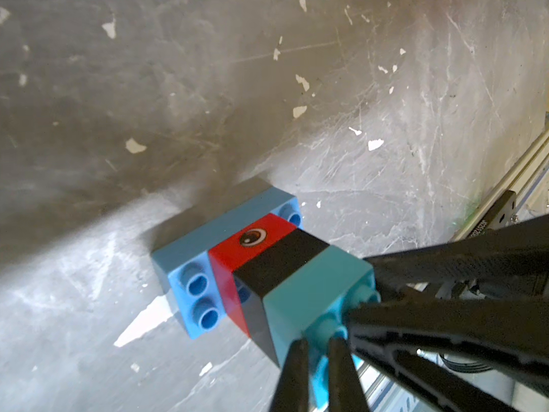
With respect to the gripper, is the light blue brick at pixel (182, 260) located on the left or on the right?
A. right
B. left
B
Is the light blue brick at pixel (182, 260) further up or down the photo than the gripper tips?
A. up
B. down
A
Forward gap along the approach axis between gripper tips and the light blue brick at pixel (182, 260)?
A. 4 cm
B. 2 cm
A
